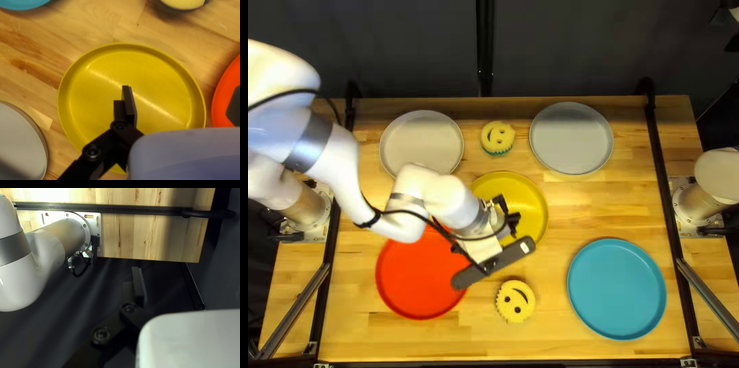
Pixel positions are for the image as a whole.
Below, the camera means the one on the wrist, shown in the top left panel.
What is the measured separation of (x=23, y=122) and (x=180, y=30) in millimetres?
361

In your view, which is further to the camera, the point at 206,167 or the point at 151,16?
the point at 151,16

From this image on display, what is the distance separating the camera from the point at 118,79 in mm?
304

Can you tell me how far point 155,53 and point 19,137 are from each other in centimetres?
35.7

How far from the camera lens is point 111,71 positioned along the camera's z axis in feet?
0.99

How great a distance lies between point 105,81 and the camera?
1.018ft

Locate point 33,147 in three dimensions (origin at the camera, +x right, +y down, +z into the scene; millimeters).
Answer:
(-201, 134, 398)

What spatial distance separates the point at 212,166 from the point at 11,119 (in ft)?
1.41

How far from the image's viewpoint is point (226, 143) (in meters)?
0.07

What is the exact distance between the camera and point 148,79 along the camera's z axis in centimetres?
29.4

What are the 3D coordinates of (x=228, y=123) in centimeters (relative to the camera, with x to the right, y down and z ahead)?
(17.0, 5.3, 29.1)

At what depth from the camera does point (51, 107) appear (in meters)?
0.36

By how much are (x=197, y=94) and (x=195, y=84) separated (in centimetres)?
1.8

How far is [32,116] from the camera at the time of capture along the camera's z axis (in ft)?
1.23

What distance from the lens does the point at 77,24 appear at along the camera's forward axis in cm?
29.3

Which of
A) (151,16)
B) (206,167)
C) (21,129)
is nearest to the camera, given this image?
(206,167)

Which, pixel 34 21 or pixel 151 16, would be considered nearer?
pixel 151 16

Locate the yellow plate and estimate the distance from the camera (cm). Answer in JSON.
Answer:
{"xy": [101, 90], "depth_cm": 31.7}
